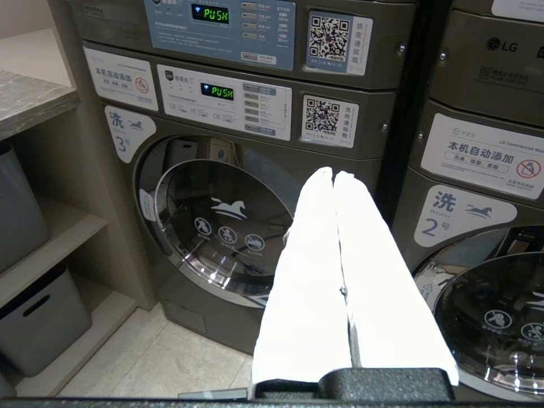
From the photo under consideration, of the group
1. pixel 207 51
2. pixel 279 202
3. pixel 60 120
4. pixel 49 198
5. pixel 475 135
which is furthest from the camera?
pixel 49 198

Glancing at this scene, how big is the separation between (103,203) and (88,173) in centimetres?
10.4

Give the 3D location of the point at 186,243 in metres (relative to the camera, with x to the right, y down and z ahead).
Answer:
(-0.247, 0.113, 1.089)

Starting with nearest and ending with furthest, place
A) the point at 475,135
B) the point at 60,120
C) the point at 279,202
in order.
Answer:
the point at 475,135
the point at 279,202
the point at 60,120

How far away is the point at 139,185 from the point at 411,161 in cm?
69.7

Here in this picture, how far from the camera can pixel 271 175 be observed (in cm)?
79.7

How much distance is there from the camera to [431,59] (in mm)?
575

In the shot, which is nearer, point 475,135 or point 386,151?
point 475,135

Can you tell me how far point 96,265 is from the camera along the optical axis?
141.8 cm

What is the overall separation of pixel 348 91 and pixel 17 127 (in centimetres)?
70.2

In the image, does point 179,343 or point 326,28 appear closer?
point 326,28

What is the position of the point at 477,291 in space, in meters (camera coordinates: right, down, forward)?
(0.431, 0.183, 0.743)

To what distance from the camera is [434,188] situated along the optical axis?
64.5cm

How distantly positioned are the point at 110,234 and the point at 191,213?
39.0 cm

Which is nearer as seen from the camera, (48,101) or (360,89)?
(360,89)

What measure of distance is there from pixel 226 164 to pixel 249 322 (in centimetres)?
57.6

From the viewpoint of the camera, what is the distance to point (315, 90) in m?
0.64

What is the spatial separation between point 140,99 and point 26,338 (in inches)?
33.09

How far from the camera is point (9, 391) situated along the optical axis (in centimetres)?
113.3

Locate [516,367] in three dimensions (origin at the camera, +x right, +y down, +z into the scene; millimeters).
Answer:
(567, 380, 812)

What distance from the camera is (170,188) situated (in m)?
0.97

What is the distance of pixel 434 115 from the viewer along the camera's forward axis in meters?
0.58

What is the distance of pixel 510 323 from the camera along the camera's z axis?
753mm
